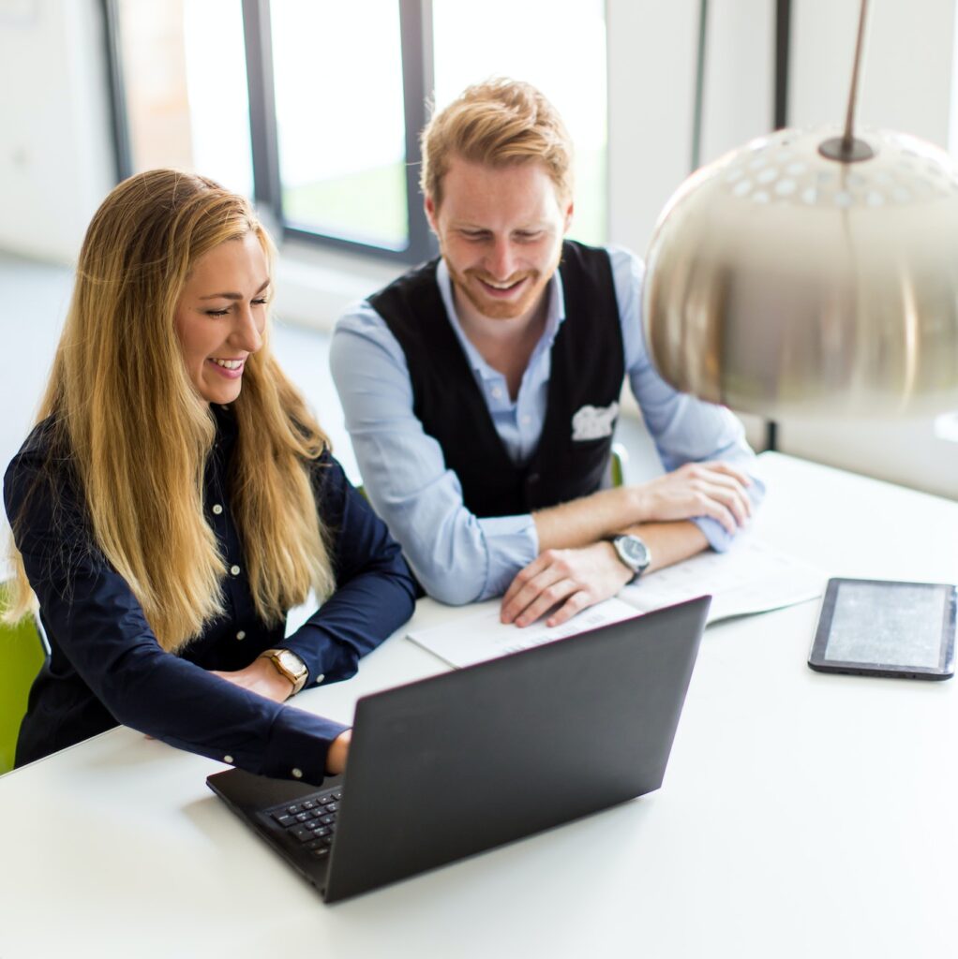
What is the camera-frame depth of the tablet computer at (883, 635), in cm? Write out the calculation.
Edges: (817, 624), (957, 634)
Physical size across the line of sight ≈ 18.8 cm
Size in pixels = √((957 - 817)² + (634 - 624)²) = 140 px
Focal length ≈ 1330 px
Depth = focal length · physical size / size in pixels = 1330 · 18.8 / 140 = 178.6 cm
